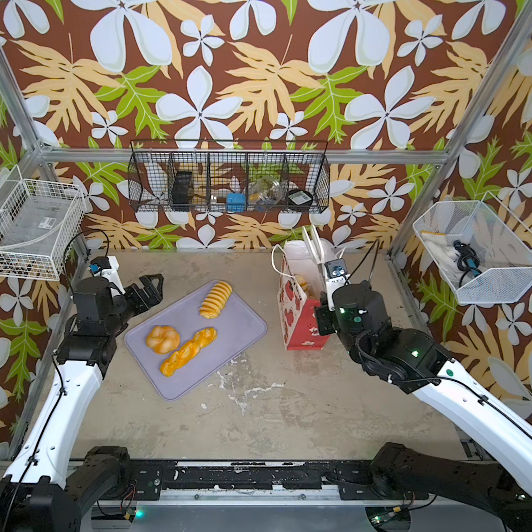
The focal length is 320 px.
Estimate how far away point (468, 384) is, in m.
0.437
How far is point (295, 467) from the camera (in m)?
0.776
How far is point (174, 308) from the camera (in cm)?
106.6
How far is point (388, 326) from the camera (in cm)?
49.7
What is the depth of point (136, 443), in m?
0.811
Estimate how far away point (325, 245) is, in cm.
89.8
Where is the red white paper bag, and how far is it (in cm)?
(299, 289), 79.5 cm
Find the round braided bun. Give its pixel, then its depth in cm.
(161, 340), 95.9 cm
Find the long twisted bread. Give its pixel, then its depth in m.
(203, 337), 0.976 m
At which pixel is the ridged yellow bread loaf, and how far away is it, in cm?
(212, 303), 103.2 cm
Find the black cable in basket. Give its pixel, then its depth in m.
(468, 260), 0.827 m
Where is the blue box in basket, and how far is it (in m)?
(236, 202), 0.970 m
